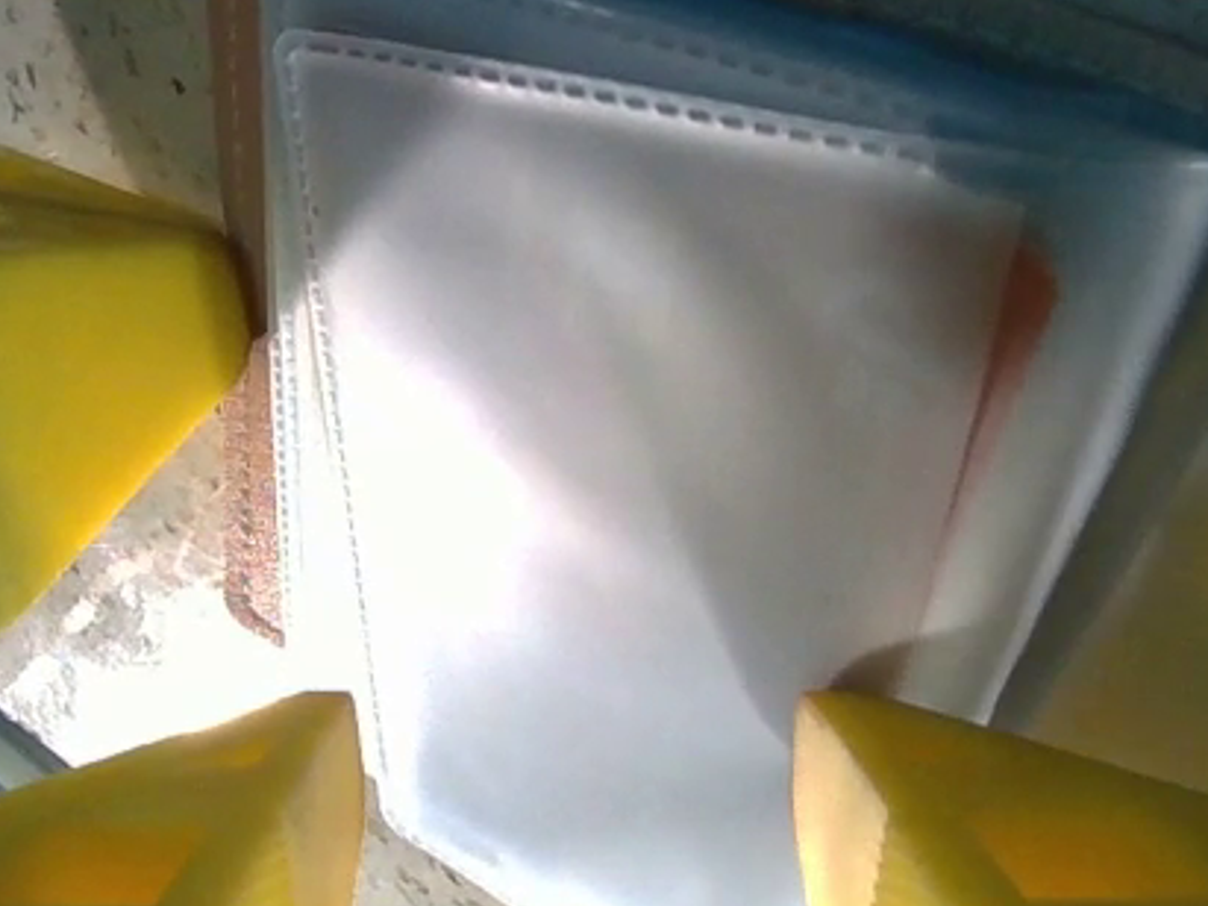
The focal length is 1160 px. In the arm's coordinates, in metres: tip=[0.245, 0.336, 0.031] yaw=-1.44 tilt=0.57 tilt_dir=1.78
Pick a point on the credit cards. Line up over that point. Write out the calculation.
Credit cards: pixel (1024, 333)
Where the gripper would land: (644, 665)
Offset right in the picture: about 0.025 m
Offset up in the picture: about 0.040 m
Picture right, in the arm's axes = (cos(yaw), sin(yaw)) = (cos(-1.44), sin(-1.44)) = (0.130, -0.991)
Picture up, in the arm's axes = (-sin(yaw), cos(yaw)) = (0.991, 0.130)
Move = offset right * picture right + offset up * picture up = 0.025 * (0.130, -0.991) + 0.040 * (0.991, 0.130) = (0.043, -0.020) m
Goal = tip + move = (0.245, 0.336) + (0.043, -0.020) = (0.288, 0.316) m
Length of the move = sqrt(0.043^2 + (-0.020)^2) = 0.047 m
Lined up before moving (within 0.02 m)? 0.047 >= 0.02, so no
